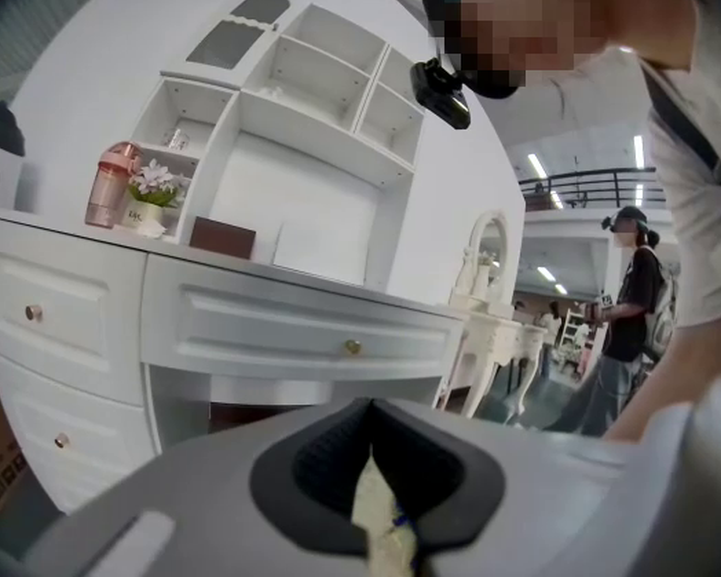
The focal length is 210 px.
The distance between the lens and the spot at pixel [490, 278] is 1.65 metres.
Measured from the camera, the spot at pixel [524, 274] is 5.33 metres away.
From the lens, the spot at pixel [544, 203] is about 3.44 metres away.
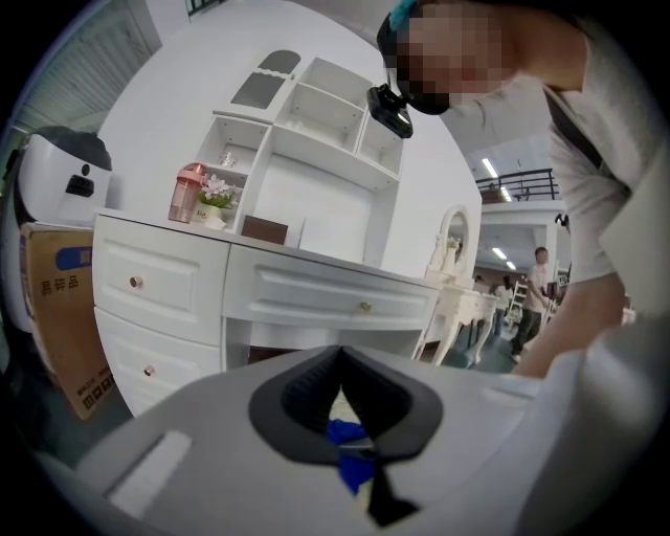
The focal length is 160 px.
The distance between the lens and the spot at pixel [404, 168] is 1.08 metres.
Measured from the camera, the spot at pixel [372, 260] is 0.92 metres away.
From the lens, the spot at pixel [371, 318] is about 0.39 metres away.
